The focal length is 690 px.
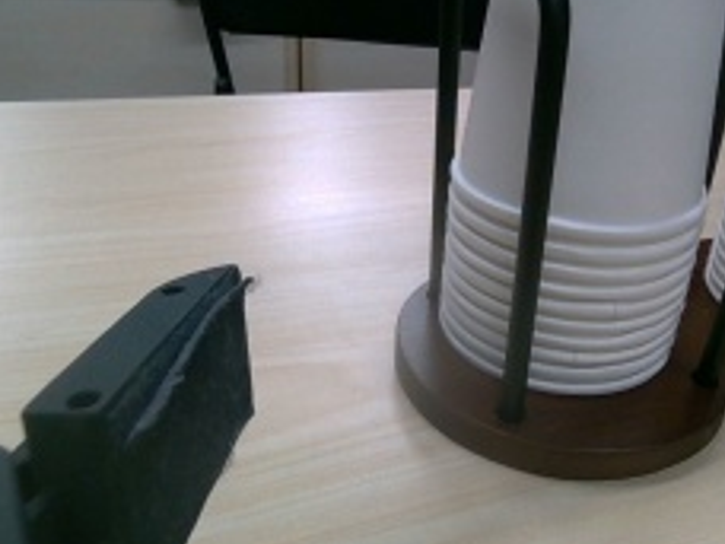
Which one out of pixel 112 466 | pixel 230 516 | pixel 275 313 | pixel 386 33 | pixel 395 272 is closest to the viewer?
pixel 112 466

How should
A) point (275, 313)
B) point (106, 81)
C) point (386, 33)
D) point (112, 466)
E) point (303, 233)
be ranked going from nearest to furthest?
point (112, 466) < point (275, 313) < point (303, 233) < point (386, 33) < point (106, 81)

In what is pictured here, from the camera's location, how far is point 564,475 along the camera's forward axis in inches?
7.05

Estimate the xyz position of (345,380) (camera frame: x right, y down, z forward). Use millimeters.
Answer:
(-5, 34, 220)

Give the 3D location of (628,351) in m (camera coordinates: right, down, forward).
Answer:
(0.074, 0.022, 0.187)

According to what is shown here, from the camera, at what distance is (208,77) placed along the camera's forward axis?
1.536 metres

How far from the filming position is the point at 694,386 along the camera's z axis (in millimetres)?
197

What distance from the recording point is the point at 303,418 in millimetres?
204

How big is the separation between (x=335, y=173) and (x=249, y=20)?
72.9cm

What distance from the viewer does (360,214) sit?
333 millimetres

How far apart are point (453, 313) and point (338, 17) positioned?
2.876 feet

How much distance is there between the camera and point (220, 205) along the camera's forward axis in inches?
13.35

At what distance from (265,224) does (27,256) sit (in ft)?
0.314

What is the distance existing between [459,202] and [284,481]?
8.9 centimetres

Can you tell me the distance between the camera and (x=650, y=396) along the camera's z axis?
19.3 cm

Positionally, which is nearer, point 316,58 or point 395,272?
point 395,272

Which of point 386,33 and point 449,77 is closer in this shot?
point 449,77

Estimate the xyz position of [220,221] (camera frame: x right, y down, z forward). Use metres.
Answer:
(-0.063, -0.023, 0.322)

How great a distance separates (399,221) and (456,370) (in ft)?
0.440

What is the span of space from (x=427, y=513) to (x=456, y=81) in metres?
0.123

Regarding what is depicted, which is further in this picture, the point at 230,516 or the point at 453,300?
the point at 453,300

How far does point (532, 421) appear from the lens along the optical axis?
0.604ft

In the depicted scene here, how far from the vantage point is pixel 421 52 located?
1.617m
